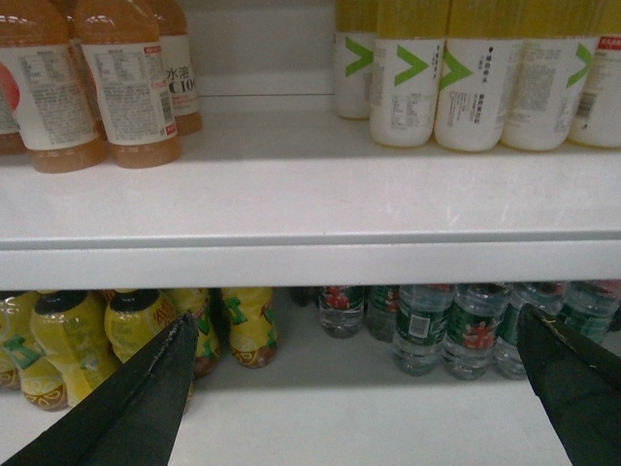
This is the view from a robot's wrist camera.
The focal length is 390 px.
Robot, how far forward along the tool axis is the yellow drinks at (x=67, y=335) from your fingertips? 21.2cm
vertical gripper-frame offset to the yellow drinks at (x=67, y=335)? down by 20.3cm
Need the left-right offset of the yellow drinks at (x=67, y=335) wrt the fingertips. left by 25.6cm
